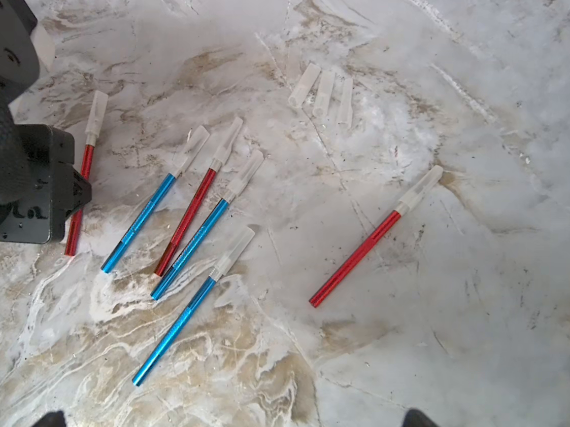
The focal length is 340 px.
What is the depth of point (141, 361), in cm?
26.6
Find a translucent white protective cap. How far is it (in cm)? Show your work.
Position in the image: (412, 197)
Edges: (397, 212), (441, 167)
Span in the image = √((441 − 397)² + (212 − 167)²) = 63 px
Real span ≈ 4.9 cm
Depth = focal length × real span / span in the image = 340 × 4.9 / 63 = 26.4 cm
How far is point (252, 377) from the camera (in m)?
0.26
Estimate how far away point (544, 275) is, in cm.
24.9
